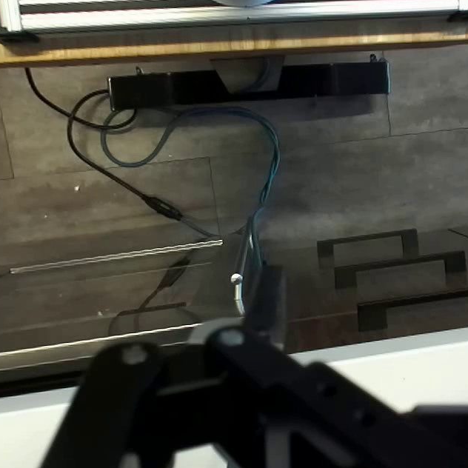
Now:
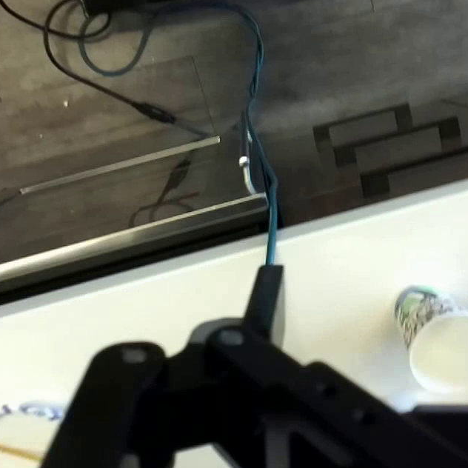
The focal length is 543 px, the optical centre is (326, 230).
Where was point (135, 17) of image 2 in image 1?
[159, 115]
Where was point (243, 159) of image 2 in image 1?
[236, 275]
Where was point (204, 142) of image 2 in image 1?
[206, 243]
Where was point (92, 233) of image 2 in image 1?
[70, 334]
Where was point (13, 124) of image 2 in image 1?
[21, 201]
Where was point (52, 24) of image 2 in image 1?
[78, 113]
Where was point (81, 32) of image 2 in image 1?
[106, 123]
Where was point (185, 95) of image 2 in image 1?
[196, 194]
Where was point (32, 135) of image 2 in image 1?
[37, 215]
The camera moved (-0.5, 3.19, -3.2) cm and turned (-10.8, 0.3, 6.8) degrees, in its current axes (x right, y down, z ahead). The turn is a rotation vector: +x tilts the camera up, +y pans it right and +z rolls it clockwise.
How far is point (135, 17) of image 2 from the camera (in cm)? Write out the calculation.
Same point in image 1: (159, 115)
Lens distortion: small
Corrected for the turn = (159, 115) rotated by (10.8, -0.3, -6.8) degrees = (127, 25)
Disparity in x = 127 - 135 = -8 px, too small to triangulate
Estimated depth ≈ 125.1 cm
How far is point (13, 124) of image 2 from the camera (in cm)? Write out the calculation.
Same point in image 1: (21, 201)
Lens distortion: small
Corrected for the turn = (21, 201) rotated by (10.8, -0.3, -6.8) degrees = (3, 134)
Disparity in x = 3 - 13 = -10 px
Pixels from centre = 3 - 326 = -323 px
Depth = (focal length · move right - pixels from centre · move ahead) / disparity = (543 · (-0.5) - (-323) · (-3.2)) / (-10) = (-271.5 - 1033.6) / (-10) = -1305.1 / (-10) = 130.5 cm
